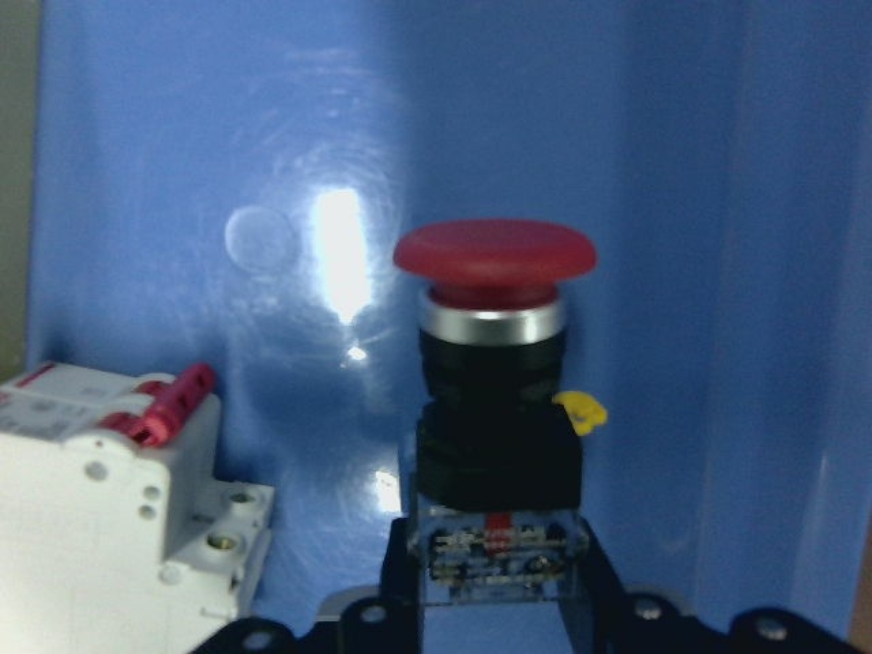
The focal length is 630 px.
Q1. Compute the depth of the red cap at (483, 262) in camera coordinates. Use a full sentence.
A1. The camera depth at the red cap at (483, 262) is 0.118 m.

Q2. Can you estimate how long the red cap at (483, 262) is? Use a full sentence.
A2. The object referred to as the red cap at (483, 262) is roughly 0.040 m long.

